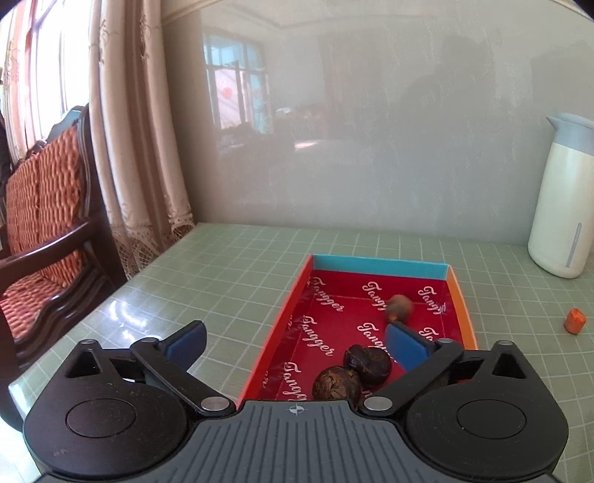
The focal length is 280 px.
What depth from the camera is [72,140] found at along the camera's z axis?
0.541m

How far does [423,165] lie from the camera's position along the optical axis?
447mm

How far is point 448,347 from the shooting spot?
0.087 meters

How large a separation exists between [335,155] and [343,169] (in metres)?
0.032

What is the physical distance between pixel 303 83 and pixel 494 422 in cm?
54.4

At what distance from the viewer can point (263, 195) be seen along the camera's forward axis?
0.587 meters

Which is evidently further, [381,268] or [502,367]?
[381,268]

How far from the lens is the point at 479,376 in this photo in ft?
0.214

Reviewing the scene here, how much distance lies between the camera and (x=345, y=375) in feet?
0.648

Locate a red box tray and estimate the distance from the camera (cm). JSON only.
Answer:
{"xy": [378, 265], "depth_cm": 31.0}

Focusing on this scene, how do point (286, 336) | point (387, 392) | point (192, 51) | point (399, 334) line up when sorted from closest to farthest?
point (387, 392) < point (399, 334) < point (286, 336) < point (192, 51)

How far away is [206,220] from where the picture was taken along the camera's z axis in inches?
26.39

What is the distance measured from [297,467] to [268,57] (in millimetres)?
587

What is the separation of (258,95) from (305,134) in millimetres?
128

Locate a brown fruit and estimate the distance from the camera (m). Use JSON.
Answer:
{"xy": [400, 308], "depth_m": 0.294}

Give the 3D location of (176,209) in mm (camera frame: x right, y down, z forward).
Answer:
(-279, -109, 595)

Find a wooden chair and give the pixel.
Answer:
(41, 230)

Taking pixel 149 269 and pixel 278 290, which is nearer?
pixel 278 290

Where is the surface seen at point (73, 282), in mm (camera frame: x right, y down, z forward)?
(-612, 70, 575)

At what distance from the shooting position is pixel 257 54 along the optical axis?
441mm
